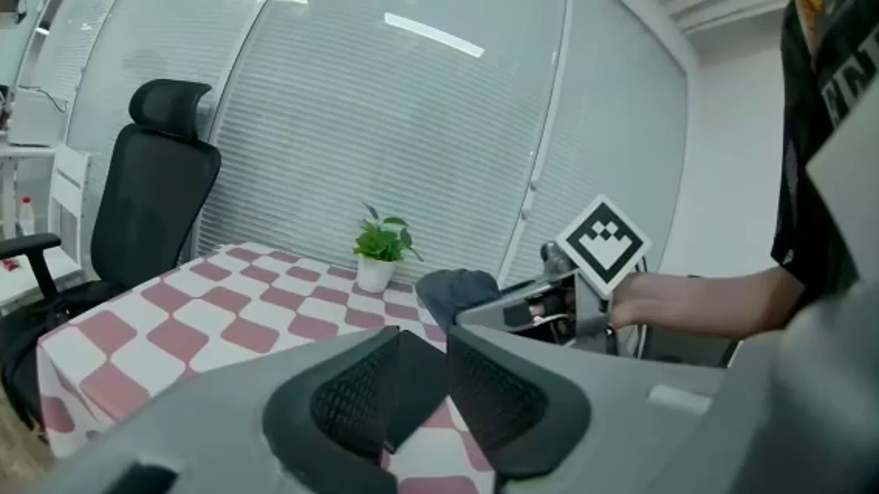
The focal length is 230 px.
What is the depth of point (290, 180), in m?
0.662
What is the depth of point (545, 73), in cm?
74.8
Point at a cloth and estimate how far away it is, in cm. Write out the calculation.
Position in the image: (452, 285)
Opposite edges: (428, 308), (483, 271)
Apparent span = sqrt((483 - 428)**2 + (308 - 271)**2) = 66 px
Actual span ~ 7.1 cm
Depth = focal length * actual span / apparent span = 230 * 7.1 / 66 = 24.7 cm
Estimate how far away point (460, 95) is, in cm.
71.2
